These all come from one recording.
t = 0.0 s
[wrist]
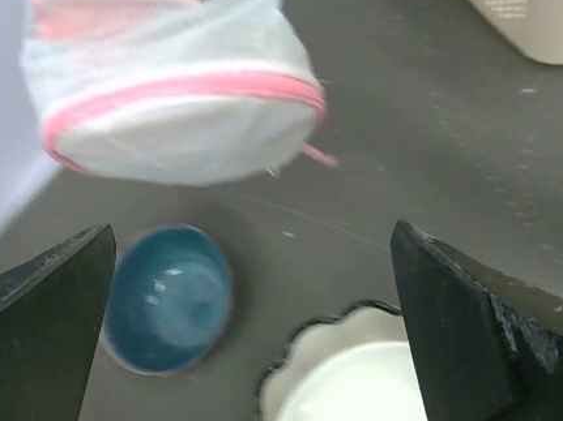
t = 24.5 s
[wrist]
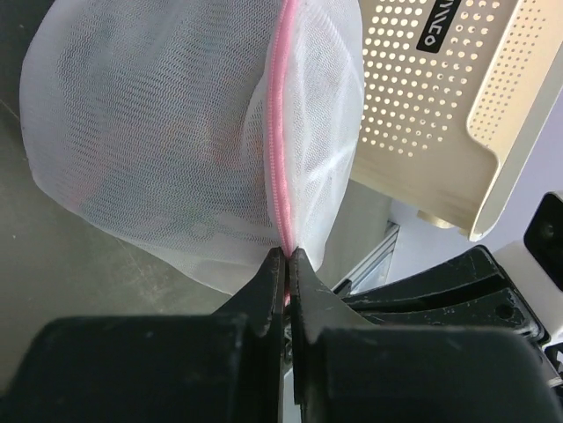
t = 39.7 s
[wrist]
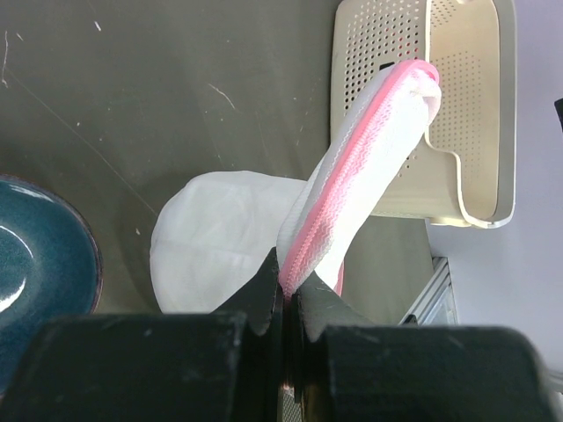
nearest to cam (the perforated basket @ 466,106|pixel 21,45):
pixel 21,45
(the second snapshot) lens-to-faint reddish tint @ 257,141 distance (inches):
5
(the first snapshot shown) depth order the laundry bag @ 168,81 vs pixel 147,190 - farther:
pixel 147,190
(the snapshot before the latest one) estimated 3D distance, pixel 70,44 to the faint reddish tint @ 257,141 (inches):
4
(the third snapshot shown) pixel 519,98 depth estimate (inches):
25
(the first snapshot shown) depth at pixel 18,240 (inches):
25
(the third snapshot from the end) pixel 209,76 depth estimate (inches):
9
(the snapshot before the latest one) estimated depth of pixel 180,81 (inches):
5
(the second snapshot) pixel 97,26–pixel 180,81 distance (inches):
2
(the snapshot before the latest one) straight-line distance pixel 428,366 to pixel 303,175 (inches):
5
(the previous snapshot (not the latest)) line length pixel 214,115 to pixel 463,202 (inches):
10
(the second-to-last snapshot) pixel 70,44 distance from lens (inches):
6
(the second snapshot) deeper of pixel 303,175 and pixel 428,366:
pixel 303,175
